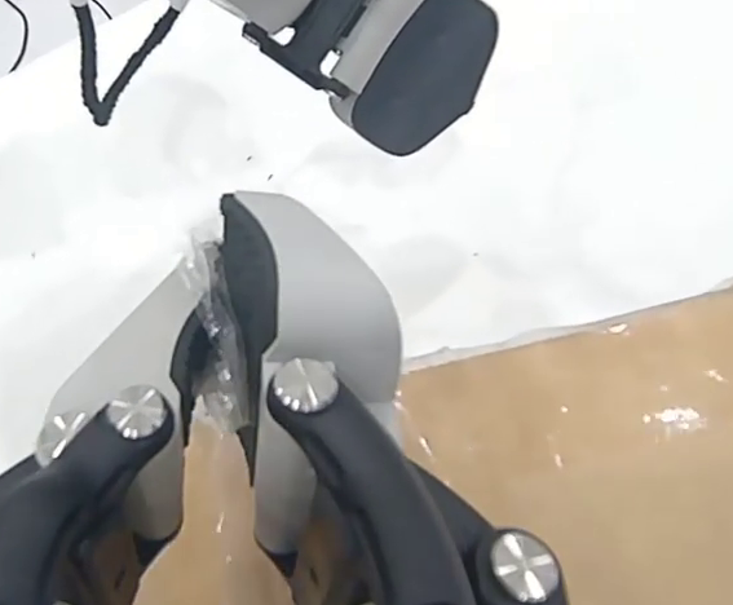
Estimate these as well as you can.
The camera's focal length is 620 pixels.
Input: Which is the closer of the two, the spot at (12, 243) or the spot at (305, 301)? Answer in a sentence.
Output: The nearer to the camera, of the spot at (12, 243) and the spot at (305, 301), is the spot at (305, 301).
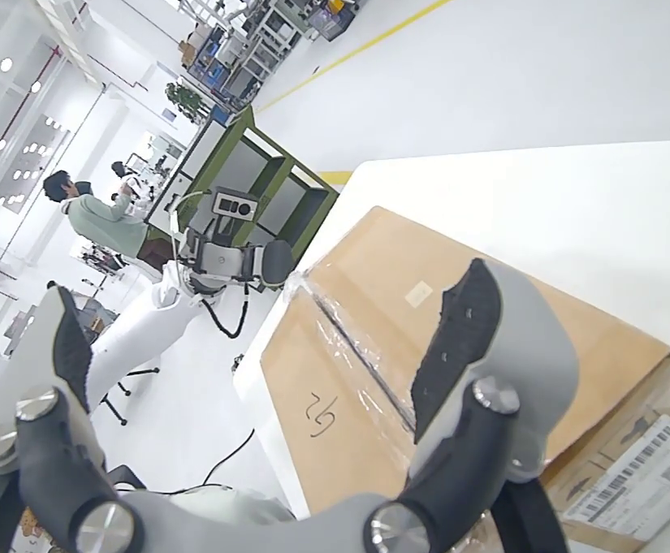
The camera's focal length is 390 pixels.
Input: Which is the closer of the two, the spot at (432, 4) or the spot at (171, 184)? Answer in a sentence.
Output: The nearer to the camera, of the spot at (432, 4) and the spot at (171, 184), is the spot at (171, 184).
